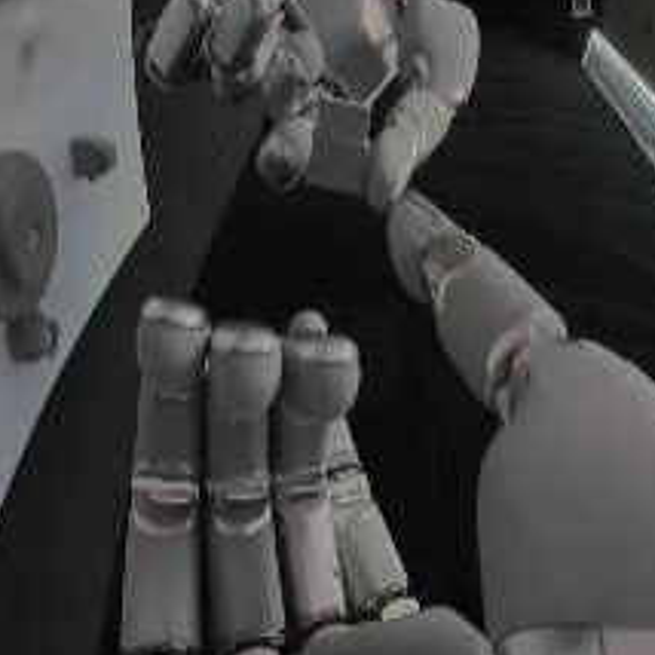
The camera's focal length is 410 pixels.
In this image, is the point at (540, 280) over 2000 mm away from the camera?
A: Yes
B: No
B: No
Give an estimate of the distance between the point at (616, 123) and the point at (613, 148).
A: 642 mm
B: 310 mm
B: 310 mm
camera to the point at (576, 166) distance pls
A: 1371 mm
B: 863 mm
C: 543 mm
A: 1371 mm
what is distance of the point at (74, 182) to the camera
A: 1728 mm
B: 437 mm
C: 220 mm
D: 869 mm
C: 220 mm
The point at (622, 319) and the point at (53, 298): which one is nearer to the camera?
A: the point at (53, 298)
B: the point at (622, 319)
A: the point at (53, 298)
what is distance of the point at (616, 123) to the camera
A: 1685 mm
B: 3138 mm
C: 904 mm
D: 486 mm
A: 1685 mm
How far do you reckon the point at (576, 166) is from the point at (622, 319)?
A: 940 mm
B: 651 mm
B: 651 mm
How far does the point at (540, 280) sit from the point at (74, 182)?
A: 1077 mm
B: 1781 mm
A: 1077 mm
